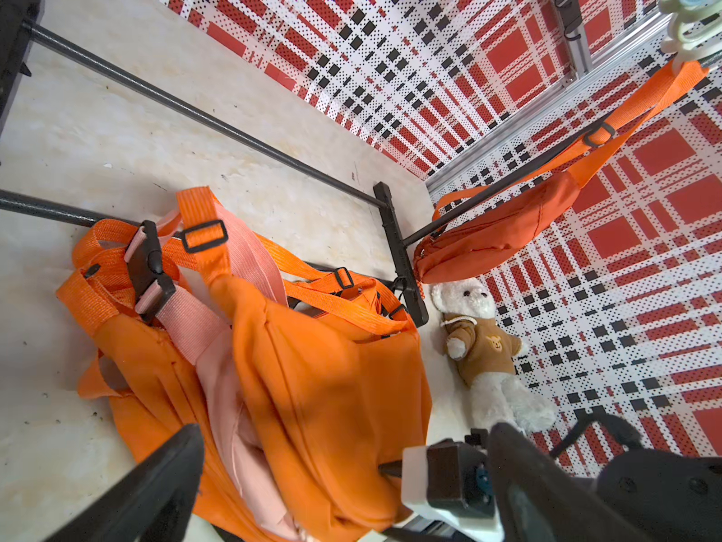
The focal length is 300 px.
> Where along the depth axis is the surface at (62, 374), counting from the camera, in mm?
~209 mm
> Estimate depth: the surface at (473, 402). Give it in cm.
~57.7 cm
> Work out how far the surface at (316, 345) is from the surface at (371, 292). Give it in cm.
~20.0 cm
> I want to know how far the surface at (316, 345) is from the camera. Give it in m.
~0.246 m
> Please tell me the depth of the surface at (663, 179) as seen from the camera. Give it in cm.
~65.5 cm
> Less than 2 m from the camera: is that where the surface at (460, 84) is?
Yes
